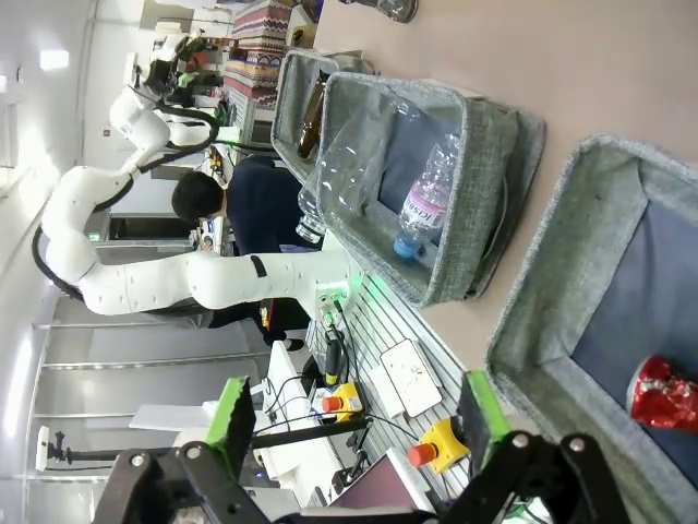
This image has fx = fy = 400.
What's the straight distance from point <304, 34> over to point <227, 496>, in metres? approximately 2.63 m
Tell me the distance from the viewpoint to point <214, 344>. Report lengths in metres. approximately 3.85 m
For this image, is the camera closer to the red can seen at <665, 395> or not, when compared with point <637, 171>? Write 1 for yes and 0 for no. 1
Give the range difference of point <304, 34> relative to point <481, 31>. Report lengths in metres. approximately 1.79 m
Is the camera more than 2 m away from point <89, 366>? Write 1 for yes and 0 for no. 1
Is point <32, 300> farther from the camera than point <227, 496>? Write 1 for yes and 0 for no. 1
